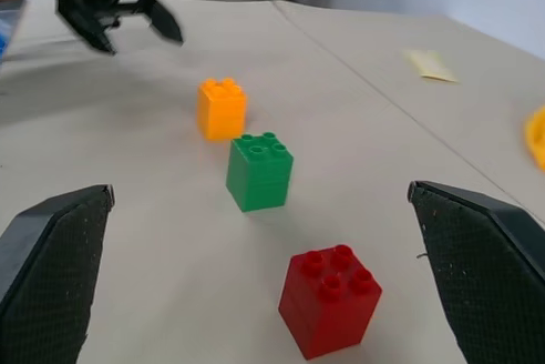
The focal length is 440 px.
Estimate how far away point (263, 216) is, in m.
0.286
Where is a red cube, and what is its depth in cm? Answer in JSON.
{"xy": [330, 293], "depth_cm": 18.6}
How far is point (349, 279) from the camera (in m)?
0.200
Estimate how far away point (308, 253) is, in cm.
20.5
